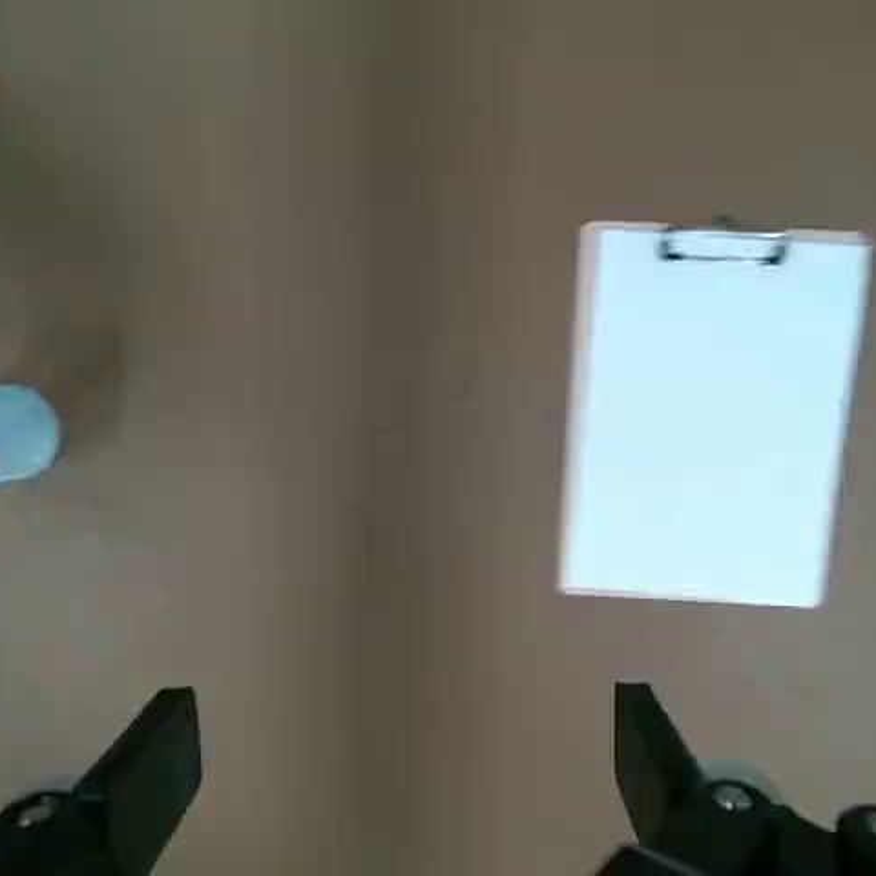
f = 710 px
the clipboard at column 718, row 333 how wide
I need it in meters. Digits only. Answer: 0.224
